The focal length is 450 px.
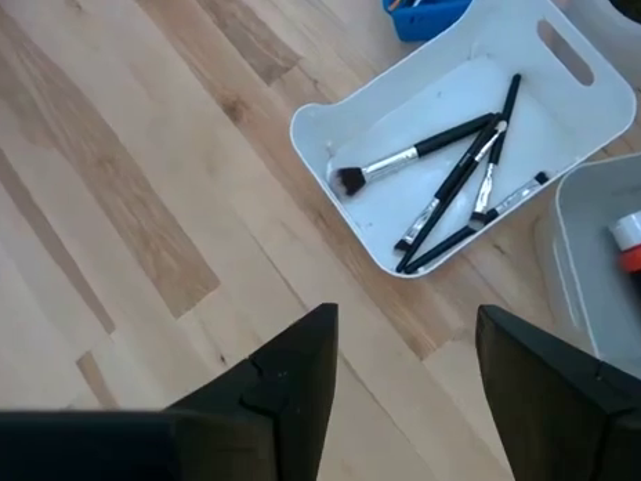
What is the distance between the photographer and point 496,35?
0.339 meters

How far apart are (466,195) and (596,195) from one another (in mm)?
97

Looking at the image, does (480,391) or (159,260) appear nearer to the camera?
(480,391)

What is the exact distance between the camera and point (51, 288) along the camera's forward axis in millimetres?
400

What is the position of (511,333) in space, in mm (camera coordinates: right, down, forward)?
(37, 18, 83)

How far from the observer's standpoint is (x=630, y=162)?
0.265m

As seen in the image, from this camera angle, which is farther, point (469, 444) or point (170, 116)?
point (170, 116)

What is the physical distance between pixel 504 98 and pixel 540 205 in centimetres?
9.3

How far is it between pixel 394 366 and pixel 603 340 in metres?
0.156

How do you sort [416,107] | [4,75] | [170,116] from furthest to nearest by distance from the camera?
[4,75], [170,116], [416,107]

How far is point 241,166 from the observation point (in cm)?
39.0

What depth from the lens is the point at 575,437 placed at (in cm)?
6.1

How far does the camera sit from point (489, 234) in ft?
1.120

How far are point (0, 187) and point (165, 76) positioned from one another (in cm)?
17.6

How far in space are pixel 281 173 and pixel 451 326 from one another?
0.186 m

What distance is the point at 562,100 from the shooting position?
325mm

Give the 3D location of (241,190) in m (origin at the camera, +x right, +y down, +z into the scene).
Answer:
(-0.065, -0.042, 0.386)

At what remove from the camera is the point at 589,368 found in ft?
0.220

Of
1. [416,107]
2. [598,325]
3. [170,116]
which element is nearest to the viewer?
[598,325]

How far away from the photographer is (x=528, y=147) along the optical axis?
34.3 centimetres

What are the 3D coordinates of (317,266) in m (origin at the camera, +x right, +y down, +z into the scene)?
(-0.002, 0.020, 0.362)

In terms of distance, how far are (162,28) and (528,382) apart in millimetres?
456

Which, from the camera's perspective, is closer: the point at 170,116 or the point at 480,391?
the point at 480,391
